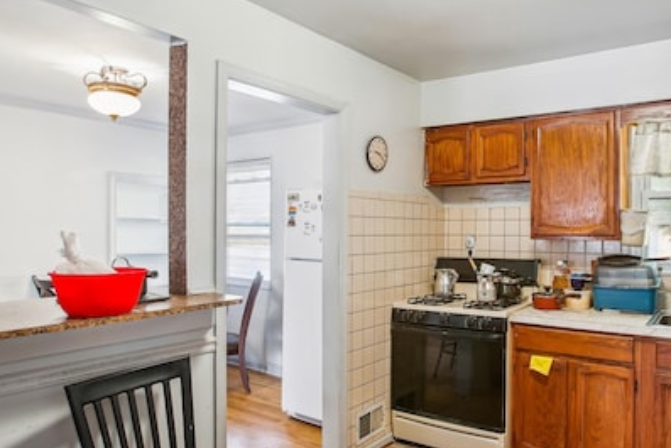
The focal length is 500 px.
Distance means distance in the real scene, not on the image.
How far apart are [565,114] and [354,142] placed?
52.5 inches

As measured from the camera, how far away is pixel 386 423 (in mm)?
3203

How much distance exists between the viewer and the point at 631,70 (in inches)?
106

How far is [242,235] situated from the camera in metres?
5.24

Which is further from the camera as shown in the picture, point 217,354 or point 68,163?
point 68,163

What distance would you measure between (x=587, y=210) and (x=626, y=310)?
62 cm

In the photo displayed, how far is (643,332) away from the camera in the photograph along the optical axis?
235 centimetres

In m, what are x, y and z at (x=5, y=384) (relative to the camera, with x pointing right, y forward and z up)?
(-0.93, 1.57, -0.46)

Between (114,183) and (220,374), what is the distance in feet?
11.3

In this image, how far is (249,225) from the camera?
5159 mm

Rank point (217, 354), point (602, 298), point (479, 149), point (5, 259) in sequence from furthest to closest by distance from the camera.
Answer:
point (5, 259), point (479, 149), point (602, 298), point (217, 354)

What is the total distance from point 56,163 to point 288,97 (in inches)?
118

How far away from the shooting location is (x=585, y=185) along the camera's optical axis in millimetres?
2841

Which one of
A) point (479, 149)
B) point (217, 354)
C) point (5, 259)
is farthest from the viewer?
point (5, 259)

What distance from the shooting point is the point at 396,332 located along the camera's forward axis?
319 cm

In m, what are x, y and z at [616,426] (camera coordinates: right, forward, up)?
(1.48, 2.45, -1.07)

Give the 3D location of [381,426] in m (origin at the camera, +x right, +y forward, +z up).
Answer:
(0.30, 3.16, -1.29)

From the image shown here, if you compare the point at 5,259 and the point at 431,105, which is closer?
the point at 431,105

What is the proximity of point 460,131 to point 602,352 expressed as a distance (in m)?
1.71

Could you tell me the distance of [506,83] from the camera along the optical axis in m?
3.20

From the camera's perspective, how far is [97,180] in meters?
4.94

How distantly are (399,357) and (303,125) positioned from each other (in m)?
2.30
